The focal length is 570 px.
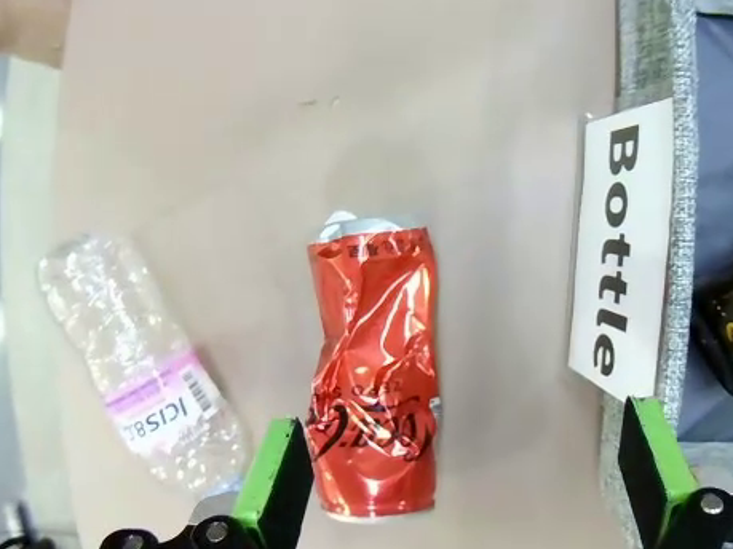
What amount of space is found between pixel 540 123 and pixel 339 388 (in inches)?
5.77

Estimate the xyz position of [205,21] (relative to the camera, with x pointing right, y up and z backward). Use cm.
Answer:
(-8.9, 13.7, -28.5)

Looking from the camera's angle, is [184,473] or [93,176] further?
[93,176]

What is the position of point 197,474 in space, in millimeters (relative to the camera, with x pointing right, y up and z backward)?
(-87, -102, -275)

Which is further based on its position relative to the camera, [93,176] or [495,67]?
[93,176]

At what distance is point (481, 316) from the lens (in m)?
0.262

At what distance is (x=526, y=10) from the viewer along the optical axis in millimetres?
243

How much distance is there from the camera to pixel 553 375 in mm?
256

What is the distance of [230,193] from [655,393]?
218 mm

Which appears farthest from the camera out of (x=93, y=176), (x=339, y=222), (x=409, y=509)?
(x=93, y=176)

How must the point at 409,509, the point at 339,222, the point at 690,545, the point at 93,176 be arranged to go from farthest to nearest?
the point at 93,176 → the point at 339,222 → the point at 409,509 → the point at 690,545

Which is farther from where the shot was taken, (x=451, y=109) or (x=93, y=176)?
(x=93, y=176)

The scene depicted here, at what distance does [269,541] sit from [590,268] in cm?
17.6

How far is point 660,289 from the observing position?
169 millimetres

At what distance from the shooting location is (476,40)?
25.1 centimetres

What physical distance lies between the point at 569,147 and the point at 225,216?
172 millimetres

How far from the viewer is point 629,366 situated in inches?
7.42

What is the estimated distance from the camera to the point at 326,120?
0.893 feet

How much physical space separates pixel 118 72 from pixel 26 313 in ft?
4.985

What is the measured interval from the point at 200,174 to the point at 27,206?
4.964 feet

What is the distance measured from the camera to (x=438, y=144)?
0.260 metres

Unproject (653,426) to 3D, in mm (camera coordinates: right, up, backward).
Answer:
(66, -35, -118)

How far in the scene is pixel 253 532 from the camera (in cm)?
10.2
